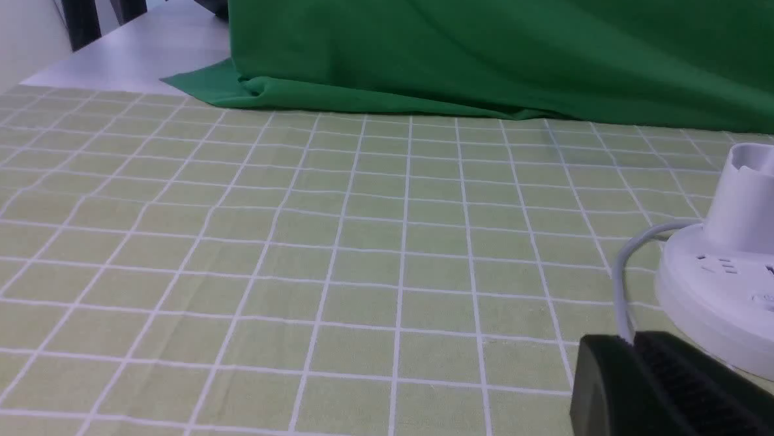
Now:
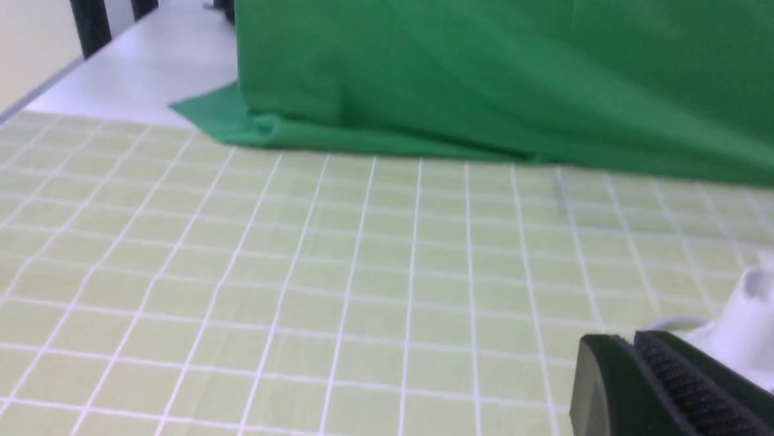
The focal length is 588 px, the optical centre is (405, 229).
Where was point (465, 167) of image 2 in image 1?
[455, 121]
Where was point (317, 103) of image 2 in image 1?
[307, 65]
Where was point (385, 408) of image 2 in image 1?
[382, 300]
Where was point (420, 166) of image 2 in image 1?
[410, 120]
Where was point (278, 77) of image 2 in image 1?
[269, 41]
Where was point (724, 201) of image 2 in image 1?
[710, 143]
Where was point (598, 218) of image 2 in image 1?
[588, 157]
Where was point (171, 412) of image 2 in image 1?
[161, 308]
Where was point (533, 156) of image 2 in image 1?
[519, 112]
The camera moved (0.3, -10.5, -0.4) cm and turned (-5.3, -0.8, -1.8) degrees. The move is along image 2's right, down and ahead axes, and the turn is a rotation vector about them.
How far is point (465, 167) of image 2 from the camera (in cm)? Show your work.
In image 1: (455, 121)
Lens distortion: small
Without the rotation = (455, 121) rotated by (5.3, 0.8, 1.8) degrees = (469, 65)
Parallax in y = 65 - 167 = -102 px
Pixels from centre = 65 - 229 = -164 px
Depth = (focal length * move down - pixels from centre * move ahead) / parallax = (588 * (-10.5) - (-164) * (-0.4)) / (-102) = (-6174 - 65.6) / (-102) = -6239.6 / (-102) = 61.2 cm
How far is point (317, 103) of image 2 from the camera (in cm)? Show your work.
In image 1: (307, 65)
Lens distortion: small
Without the rotation = (307, 65) rotated by (5.3, 0.8, 1.8) degrees = (319, 2)
Parallax in y = 2 - 103 = -101 px
Pixels from centre = 2 - 229 = -227 px
Depth = (focal length * move down - pixels from centre * move ahead) / parallax = (588 * (-10.5) - (-227) * (-0.4)) / (-101) = (-6174 - 90.8) / (-101) = -6264.8 / (-101) = 62.0 cm
